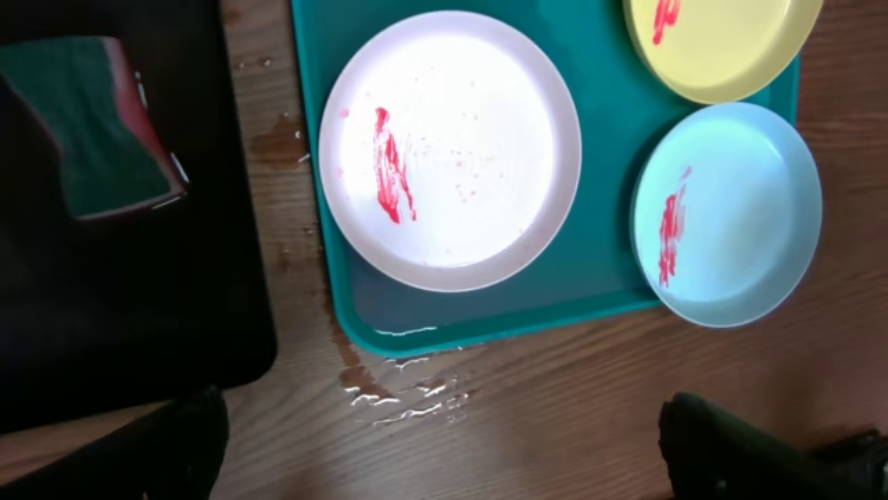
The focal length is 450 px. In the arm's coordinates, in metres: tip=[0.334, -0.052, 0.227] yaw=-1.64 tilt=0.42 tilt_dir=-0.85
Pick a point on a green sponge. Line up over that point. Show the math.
Green sponge: at (96, 139)
Where the gripper would land: (345, 246)
Error right in the picture ≈ -0.133 m
Error up in the picture ≈ 0.066 m
Picture right, in the arm's axes = (cos(yaw), sin(yaw)) = (cos(-1.64), sin(-1.64)) = (-0.069, -0.998)
Picture up, in the arm's axes = (-sin(yaw), cos(yaw)) = (0.998, -0.069)
Move = error right × picture right + error up × picture up = -0.133 × (-0.069, -0.998) + 0.066 × (0.998, -0.069) = (0.075, 0.128) m
New position = tip + move = (0.334, -0.052) + (0.075, 0.128) = (0.409, 0.076) m
Distance to move = √(0.075² + 0.128²) = 0.148 m
Already lined up (within 0.02 m)? 0.148 ≥ 0.02, so no
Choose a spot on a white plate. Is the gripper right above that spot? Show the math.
White plate: at (450, 150)
Where the gripper would land: (345, 246)
Error right in the picture ≈ 0.075 m
Error up in the picture ≈ 0.067 m
Picture right, in the arm's axes = (cos(yaw), sin(yaw)) = (cos(-1.64), sin(-1.64)) = (-0.069, -0.998)
Picture up, in the arm's axes = (-sin(yaw), cos(yaw)) = (0.998, -0.069)
Move = error right × picture right + error up × picture up = 0.075 × (-0.069, -0.998) + 0.067 × (0.998, -0.069) = (0.062, -0.079) m
New position = tip + move = (0.334, -0.052) + (0.062, -0.079) = (0.396, -0.131) m
Distance to move = √(0.062² + (-0.079)²) = 0.100 m
Lined up (within 0.02 m)? 0.100 ≥ 0.02, so no
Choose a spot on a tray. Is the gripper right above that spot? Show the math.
Tray: at (360, 313)
Where the gripper would land: (345, 246)
Error right in the picture ≈ 0.009 m
Error up in the picture ≈ -0.049 m
Picture right, in the arm's axes = (cos(yaw), sin(yaw)) = (cos(-1.64), sin(-1.64)) = (-0.069, -0.998)
Picture up, in the arm's axes = (-sin(yaw), cos(yaw)) = (0.998, -0.069)
Move = error right × picture right + error up × picture up = 0.009 × (-0.069, -0.998) + (-0.049) × (0.998, -0.069) = (-0.050, -0.006) m
New position = tip + move = (0.334, -0.052) + (-0.050, -0.006) = (0.284, -0.058) m
Distance to move = √((-0.050)² + (-0.006)²) = 0.050 m
Lined up (within 0.02 m)? 0.050 ≥ 0.02, so no
